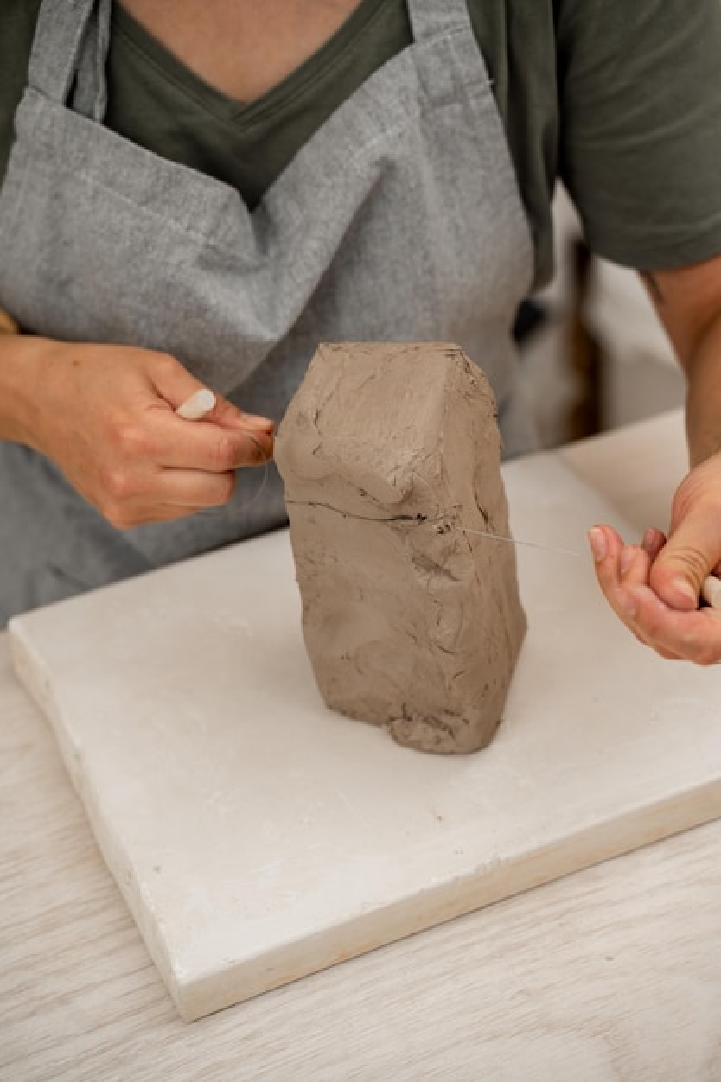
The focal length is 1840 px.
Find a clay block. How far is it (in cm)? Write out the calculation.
Position in the image: (403, 540)
Edge pixels: (372, 346), (434, 751)
Span in the image = √((434 − 372)² + (751 − 346)²) = 410 px
Real span ≈ 22.0 cm
Depth = focal length × real span ÷ span in the image = 1840 × 22.0 ÷ 410 = 98.7 cm
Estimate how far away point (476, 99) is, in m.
1.109
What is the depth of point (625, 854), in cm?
101.8
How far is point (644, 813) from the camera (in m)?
1.002
